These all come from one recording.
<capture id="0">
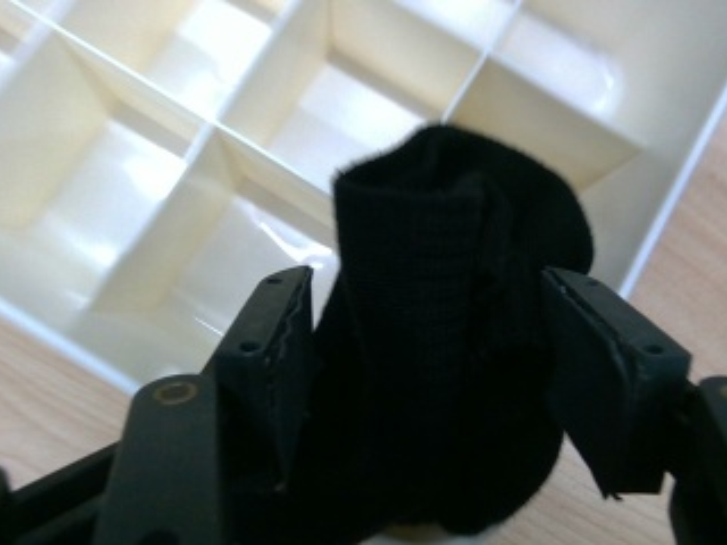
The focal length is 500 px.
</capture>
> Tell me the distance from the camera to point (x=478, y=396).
9.9 cm.
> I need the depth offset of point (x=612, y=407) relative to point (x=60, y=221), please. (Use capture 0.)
-11.5 cm.
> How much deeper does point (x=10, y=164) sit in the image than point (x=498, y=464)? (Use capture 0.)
5.9 cm.
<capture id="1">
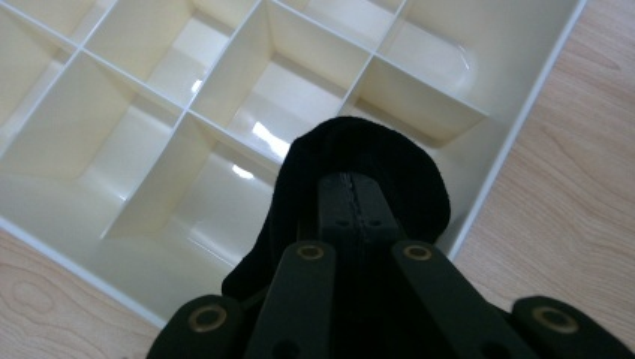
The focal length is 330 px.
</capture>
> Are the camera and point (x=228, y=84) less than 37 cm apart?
Yes.
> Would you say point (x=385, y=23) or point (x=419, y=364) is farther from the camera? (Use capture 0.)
Point (x=385, y=23).
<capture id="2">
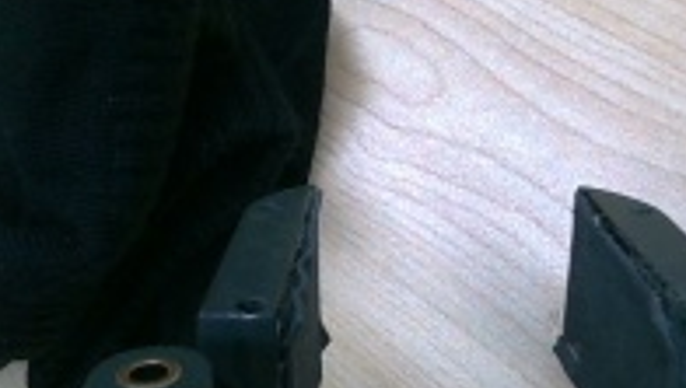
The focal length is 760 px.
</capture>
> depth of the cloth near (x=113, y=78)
10.7 cm.
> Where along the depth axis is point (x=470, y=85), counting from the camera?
14.5 cm.
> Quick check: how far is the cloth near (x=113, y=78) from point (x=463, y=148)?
6.5 cm.
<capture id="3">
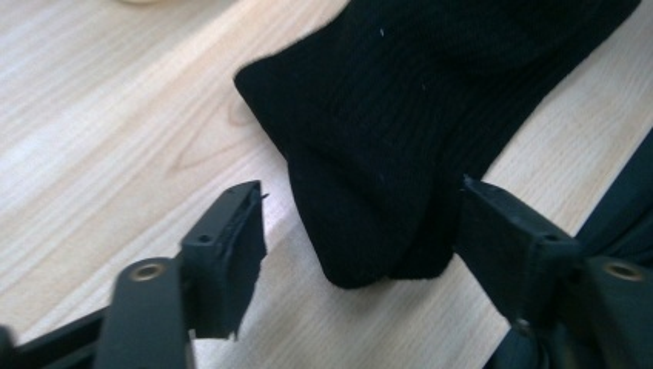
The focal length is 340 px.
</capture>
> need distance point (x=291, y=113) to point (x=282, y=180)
2.7 cm.
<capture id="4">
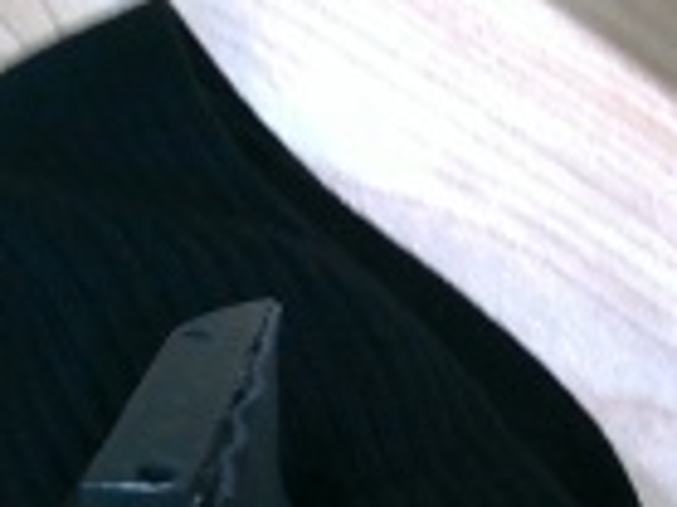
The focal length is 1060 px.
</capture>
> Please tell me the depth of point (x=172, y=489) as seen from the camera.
6.9 cm.
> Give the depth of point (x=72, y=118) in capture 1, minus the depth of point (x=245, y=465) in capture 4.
7.4 cm.
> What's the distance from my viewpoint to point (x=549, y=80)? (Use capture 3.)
14.2 cm.
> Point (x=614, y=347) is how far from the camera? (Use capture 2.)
8.7 cm.
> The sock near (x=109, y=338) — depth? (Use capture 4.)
11.8 cm.
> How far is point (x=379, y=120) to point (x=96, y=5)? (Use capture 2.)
7.0 cm.
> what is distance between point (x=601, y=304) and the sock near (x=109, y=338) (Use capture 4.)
7.1 cm.
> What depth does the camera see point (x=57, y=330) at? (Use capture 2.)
12.2 cm.
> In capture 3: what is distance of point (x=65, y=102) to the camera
14.2 cm.
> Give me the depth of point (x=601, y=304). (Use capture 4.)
15.1 cm.
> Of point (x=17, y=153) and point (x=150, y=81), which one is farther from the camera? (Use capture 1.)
Point (x=150, y=81).
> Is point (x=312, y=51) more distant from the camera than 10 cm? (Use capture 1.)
Yes.
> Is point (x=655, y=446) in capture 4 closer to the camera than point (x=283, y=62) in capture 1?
Yes.
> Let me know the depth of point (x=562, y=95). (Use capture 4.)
16.3 cm.
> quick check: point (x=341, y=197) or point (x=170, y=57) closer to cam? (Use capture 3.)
Point (x=341, y=197).
